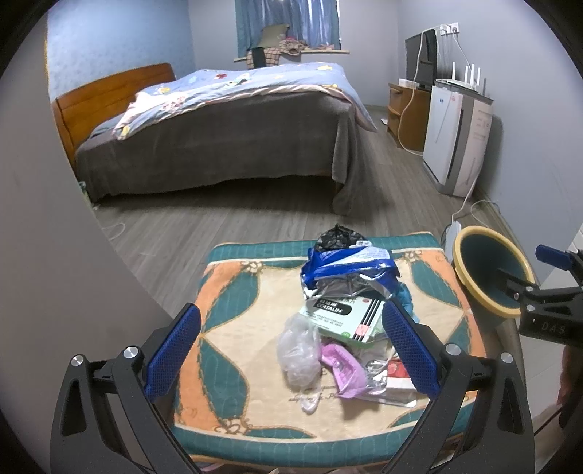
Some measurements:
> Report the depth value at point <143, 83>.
It's about 1613 mm away.
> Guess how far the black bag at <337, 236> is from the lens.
About 431 mm.
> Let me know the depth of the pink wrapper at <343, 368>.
Estimated at 263 mm.
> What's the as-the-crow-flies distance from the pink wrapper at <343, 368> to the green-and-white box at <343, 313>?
That's roughly 82 mm.
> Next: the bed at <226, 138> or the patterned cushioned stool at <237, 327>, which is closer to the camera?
Going with the patterned cushioned stool.
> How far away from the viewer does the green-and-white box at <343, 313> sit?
It's roughly 312 mm from the lens.
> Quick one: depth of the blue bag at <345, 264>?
It's roughly 325 mm from the lens.
